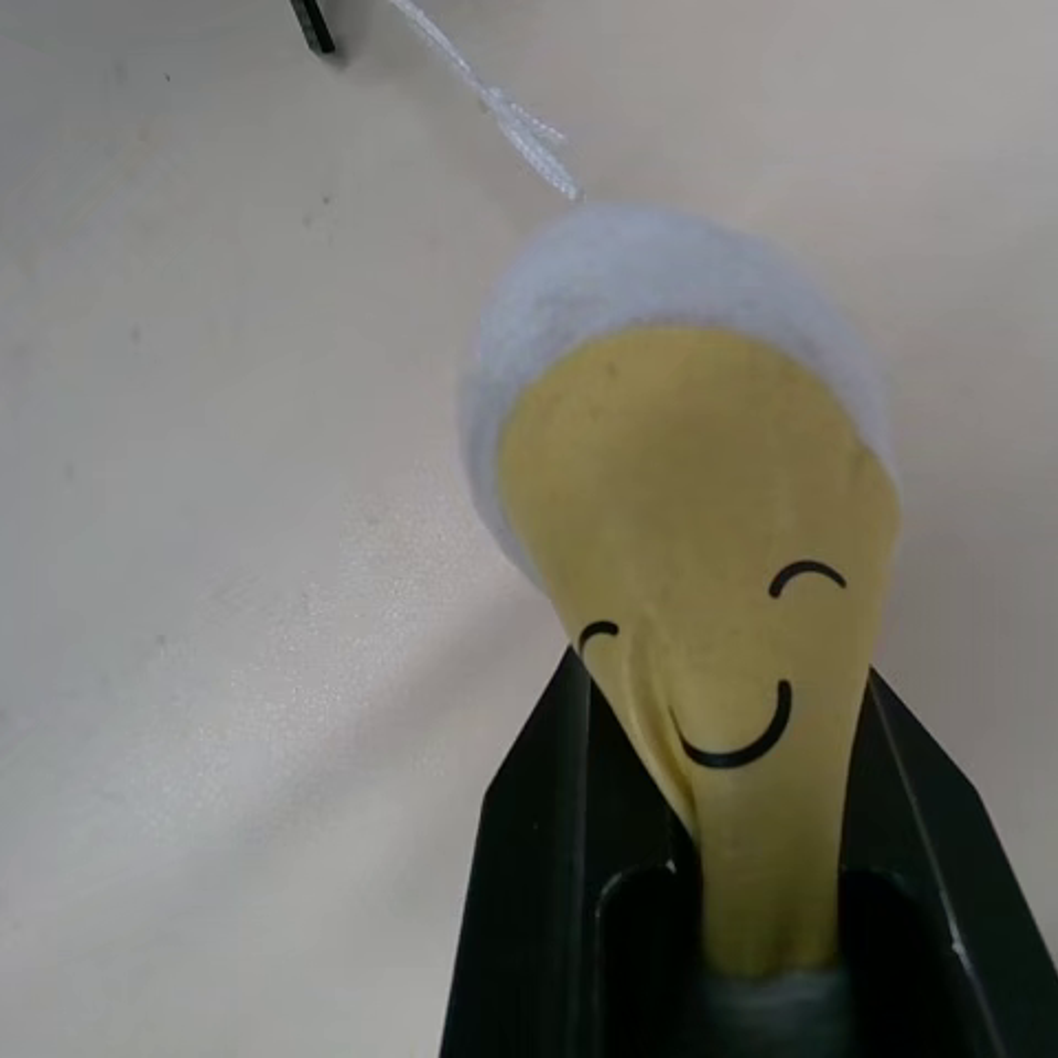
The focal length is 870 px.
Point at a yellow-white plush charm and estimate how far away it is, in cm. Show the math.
Pixel: (677, 450)
Edge pixels: (580, 651), (896, 491)
Span in the image = sqrt((896 - 580)^2 + (651 - 491)^2) = 354 px
True span: about 2.9 cm
Distance = focal length * true span / span in the image = 870 * 2.9 / 354 = 7.1 cm
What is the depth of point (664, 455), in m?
0.07
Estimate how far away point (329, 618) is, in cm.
13.0
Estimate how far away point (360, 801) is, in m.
0.13
